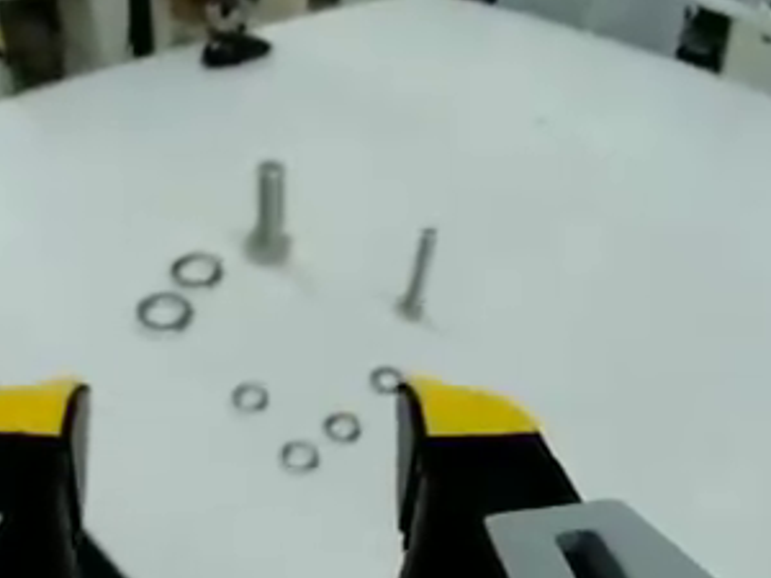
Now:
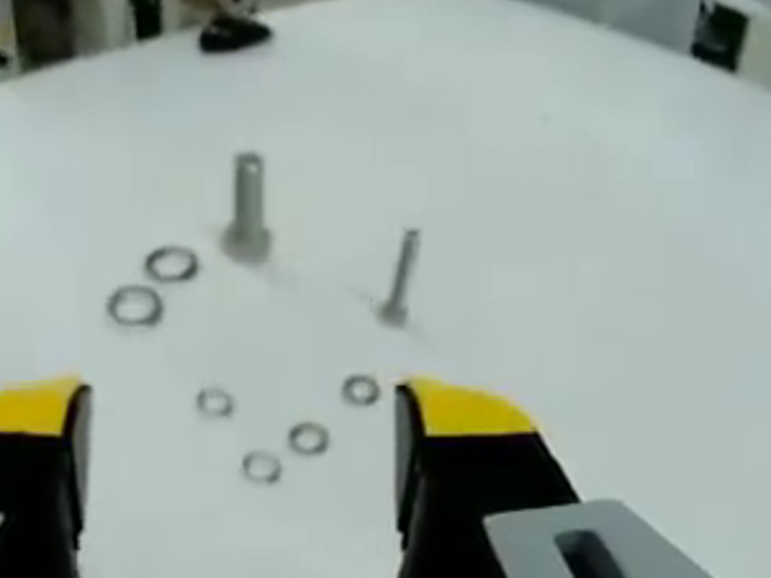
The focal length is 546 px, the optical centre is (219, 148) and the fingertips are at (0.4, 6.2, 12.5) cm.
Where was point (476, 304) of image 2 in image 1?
[488, 299]
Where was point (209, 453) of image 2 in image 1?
[245, 445]
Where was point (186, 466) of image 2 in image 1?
[221, 459]
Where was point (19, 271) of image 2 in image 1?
[44, 281]
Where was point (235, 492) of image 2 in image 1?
[272, 482]
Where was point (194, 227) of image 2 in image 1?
[217, 233]
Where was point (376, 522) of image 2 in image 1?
[378, 522]
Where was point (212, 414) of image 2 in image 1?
[247, 409]
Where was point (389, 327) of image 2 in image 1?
[407, 322]
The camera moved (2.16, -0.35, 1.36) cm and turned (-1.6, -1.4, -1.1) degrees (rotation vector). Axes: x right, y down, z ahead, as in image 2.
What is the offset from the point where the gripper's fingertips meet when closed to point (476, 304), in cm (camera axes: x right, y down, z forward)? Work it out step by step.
Same point in image 1: (488, 299)
Lens distortion: too large to triangulate
Depth by eye ≈ 29.3 cm
Right of the camera ≈ 15.5 cm
Down from the camera ≈ 9.4 cm
Offset = (right, down, depth) − fingertips = (15.5, 9.4, 29.3) − (0.4, 6.2, 12.5) = (15.1, 3.2, 16.8) cm
Between the fingers? no
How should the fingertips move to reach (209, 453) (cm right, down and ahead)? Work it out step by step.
Same point in image 1: (245, 445)
Lens distortion: too large to triangulate
Depth by eye ≈ 21.8 cm
Right of the camera ≈ -0.4 cm
Down from the camera ≈ 13.7 cm
Offset = (right, down, depth) − fingertips = (-0.4, 13.7, 21.8) − (0.4, 6.2, 12.5) = (-0.8, 7.5, 9.3) cm
Between the fingers? no
